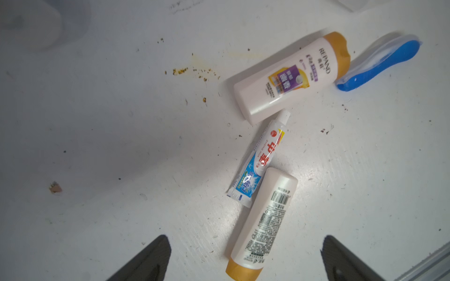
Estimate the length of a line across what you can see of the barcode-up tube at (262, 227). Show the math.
Physical size: about 3.5 cm
Edges: (246, 220), (277, 233)
Apparent size = sqrt((277 - 246)^2 + (233 - 220)^2) = 34 px
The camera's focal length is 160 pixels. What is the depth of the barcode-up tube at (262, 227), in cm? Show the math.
Depth = focal length * physical size / apparent size = 160 * 3.5 / 34 = 16.5 cm
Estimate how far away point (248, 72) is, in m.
0.167
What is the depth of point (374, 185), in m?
0.208
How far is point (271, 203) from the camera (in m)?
0.163
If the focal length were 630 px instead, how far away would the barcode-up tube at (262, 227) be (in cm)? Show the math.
Depth = focal length * physical size / apparent size = 630 * 3.5 / 34 = 64.9 cm
